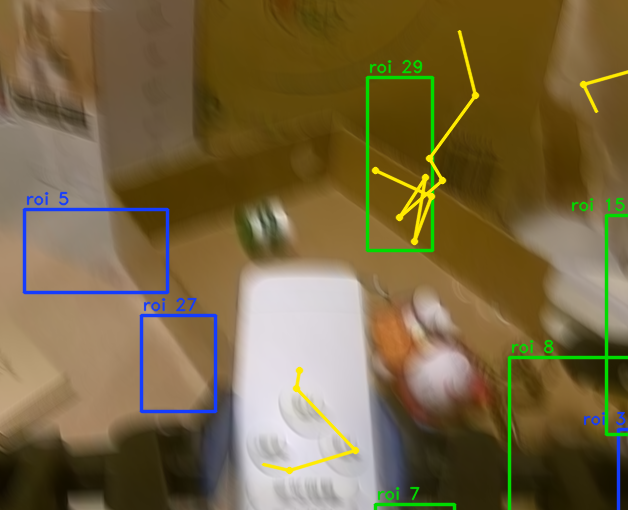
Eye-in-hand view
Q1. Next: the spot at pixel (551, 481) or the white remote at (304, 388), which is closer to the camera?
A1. The spot at pixel (551, 481).

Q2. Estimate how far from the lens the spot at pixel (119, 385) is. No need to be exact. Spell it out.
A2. Three hundred nineteen millimetres.

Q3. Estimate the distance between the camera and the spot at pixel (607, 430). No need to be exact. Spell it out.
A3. Three hundred eighteen millimetres.

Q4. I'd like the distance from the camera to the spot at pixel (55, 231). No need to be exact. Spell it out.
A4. Four hundred twenty-eight millimetres.

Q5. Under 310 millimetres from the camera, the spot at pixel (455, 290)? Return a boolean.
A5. False

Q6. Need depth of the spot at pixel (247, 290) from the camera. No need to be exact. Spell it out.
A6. One hundred seventy-two millimetres.

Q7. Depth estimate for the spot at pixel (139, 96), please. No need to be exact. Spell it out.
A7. Four hundred forty-six millimetres.

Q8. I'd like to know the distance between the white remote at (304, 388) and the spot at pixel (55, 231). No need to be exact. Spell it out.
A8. Three hundred fifty-five millimetres.

